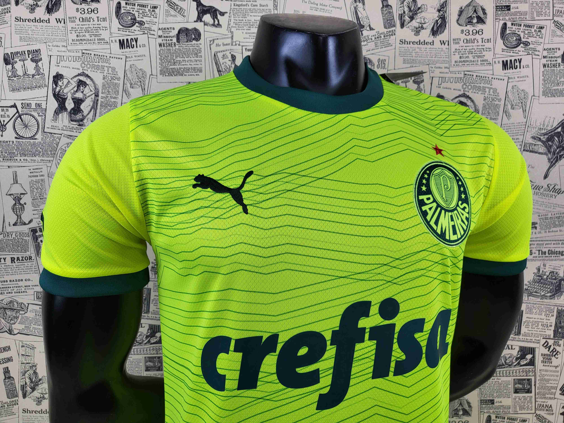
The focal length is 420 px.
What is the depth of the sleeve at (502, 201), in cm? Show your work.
Edges: (497, 125), (476, 274)
True size ≈ 19.9 cm
Size in the image = √((497 − 476)² + (274 − 125)²) = 150 px
Distance from the camera = focal length × true size / size in the image = 420 × 19.9 / 150 = 55.7 cm
